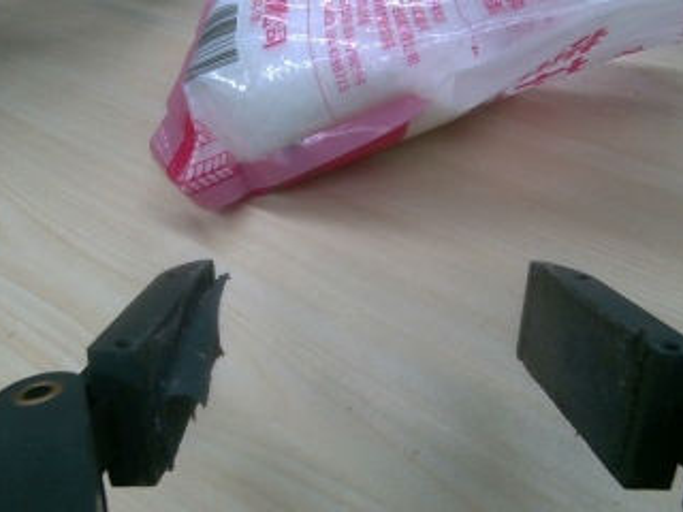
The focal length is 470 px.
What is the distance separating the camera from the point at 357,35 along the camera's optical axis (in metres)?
0.133

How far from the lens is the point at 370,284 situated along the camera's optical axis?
0.146 m

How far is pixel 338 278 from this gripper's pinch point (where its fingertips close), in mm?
36

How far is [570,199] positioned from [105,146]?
18.1 cm

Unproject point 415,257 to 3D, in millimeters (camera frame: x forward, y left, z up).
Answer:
(150, -24, 0)

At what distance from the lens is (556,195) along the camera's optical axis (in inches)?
6.36

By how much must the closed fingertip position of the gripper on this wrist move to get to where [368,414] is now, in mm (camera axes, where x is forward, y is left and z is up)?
(11, -2, -36)

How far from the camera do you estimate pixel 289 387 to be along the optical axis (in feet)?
0.423

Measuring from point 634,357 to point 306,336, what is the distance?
0.287ft

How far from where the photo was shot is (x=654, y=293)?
139 millimetres

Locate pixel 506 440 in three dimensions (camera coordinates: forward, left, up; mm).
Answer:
(118, -42, -46)

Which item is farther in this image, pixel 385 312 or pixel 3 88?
pixel 3 88

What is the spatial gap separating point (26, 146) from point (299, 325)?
15.1 cm

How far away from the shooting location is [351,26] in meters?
0.135

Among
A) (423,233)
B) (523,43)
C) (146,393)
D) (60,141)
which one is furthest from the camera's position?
(60,141)

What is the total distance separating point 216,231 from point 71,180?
7.0cm

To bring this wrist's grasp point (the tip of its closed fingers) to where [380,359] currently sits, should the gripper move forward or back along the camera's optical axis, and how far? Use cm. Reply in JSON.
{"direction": "forward", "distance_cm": 1.9}

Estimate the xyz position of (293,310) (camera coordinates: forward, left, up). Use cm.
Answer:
(14.2, 1.5, -1.7)

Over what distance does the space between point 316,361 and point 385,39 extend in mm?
93

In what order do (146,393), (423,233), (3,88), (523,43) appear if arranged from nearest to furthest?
1. (146,393)
2. (523,43)
3. (423,233)
4. (3,88)

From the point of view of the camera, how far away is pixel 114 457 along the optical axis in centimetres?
6.4

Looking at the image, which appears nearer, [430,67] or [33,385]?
[33,385]

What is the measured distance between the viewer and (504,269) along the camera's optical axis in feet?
0.479

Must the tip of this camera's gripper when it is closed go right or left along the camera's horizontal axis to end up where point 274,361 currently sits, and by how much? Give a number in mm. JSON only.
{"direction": "left", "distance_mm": 24}

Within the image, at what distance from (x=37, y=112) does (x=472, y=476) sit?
0.751 feet

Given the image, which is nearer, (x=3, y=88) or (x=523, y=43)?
(x=523, y=43)

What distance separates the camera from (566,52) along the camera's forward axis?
13.3 centimetres
